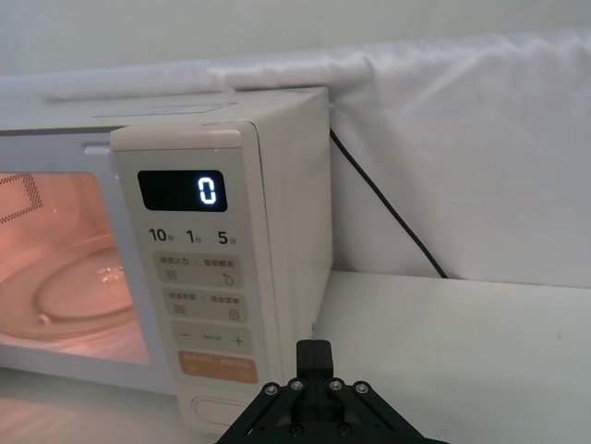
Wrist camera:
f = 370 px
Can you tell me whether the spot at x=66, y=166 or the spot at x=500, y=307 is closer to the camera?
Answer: spot at x=66, y=166
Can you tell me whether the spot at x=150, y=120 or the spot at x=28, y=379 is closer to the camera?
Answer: spot at x=150, y=120
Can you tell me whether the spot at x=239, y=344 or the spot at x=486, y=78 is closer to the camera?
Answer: spot at x=239, y=344
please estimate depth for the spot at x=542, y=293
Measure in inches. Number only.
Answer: 17.7
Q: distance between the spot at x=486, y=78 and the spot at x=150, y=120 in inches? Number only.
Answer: 13.6
